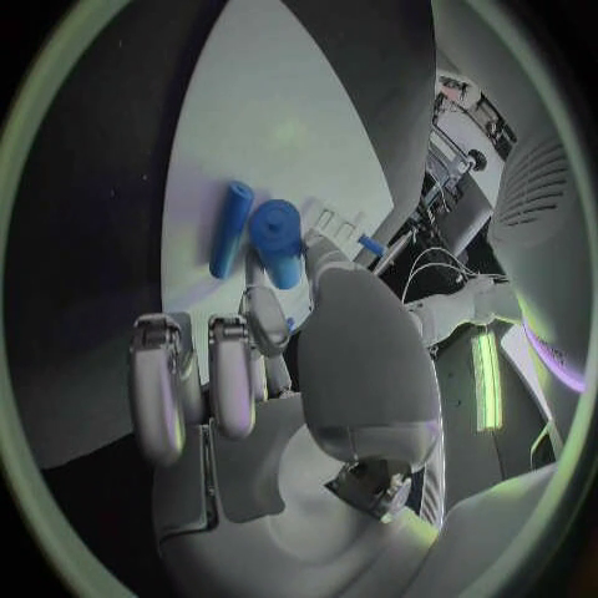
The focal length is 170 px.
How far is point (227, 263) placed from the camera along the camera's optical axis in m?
0.096

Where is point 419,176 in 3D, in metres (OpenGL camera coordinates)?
(0.297, 0.234, -0.300)

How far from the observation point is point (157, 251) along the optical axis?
7.6 centimetres

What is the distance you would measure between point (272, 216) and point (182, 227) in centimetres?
5.5

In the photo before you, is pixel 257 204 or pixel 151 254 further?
pixel 257 204

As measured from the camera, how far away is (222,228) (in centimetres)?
8.3

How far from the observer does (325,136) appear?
95 mm

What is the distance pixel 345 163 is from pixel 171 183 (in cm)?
13.4

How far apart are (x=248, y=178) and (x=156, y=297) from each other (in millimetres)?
90

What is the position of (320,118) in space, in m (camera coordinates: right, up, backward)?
(0.015, 0.090, -0.082)

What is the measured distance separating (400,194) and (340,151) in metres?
0.278

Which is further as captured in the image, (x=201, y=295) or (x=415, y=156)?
(x=415, y=156)

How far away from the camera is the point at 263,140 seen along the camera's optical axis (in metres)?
0.073

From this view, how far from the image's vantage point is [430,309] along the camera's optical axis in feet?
1.205

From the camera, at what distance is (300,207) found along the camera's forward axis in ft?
0.433

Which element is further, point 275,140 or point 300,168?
point 300,168

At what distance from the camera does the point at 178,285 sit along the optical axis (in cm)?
9.9
